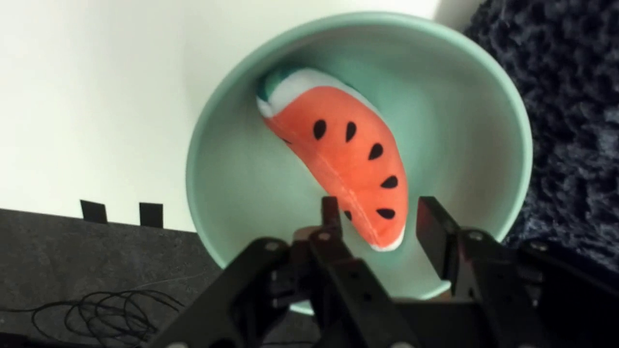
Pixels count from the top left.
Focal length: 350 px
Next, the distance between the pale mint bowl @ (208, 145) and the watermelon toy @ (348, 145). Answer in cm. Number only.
7.4
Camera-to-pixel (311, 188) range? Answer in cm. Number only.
24.7
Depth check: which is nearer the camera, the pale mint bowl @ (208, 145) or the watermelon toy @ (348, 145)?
pale mint bowl
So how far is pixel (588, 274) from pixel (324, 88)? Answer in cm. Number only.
13.0
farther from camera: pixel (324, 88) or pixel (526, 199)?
pixel (526, 199)
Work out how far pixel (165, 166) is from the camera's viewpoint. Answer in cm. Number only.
25.6
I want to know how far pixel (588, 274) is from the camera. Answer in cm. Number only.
10.3
